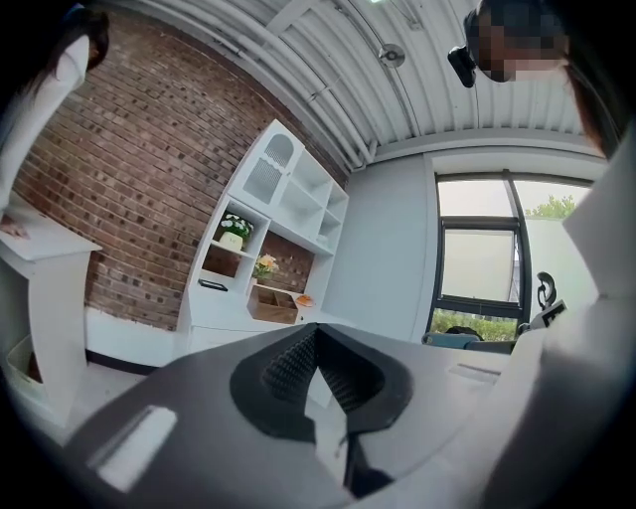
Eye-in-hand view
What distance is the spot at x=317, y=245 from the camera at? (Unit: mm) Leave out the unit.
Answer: 1210
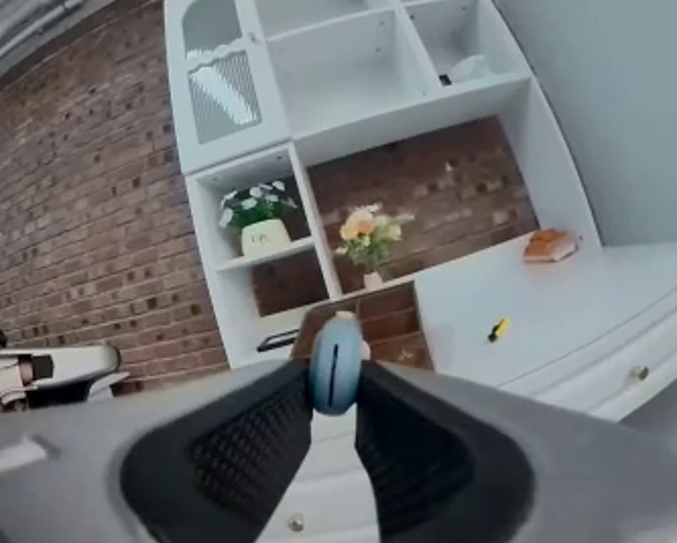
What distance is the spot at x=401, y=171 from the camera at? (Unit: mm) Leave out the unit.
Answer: 999
